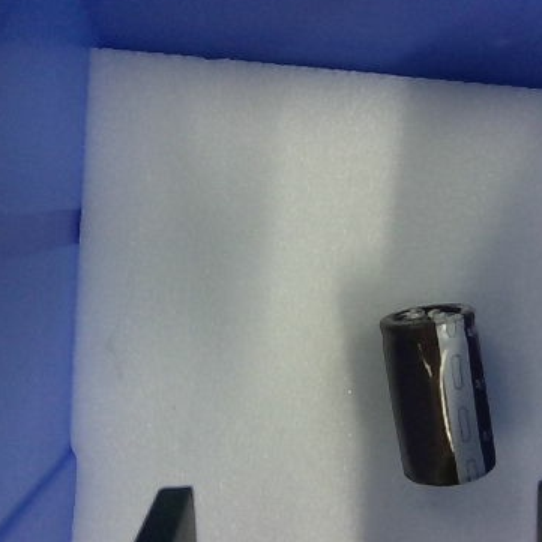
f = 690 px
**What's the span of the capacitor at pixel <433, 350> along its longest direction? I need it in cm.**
6.0

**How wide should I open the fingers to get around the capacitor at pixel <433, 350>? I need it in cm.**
3.2

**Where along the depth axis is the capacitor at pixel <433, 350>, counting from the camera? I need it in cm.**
22.9

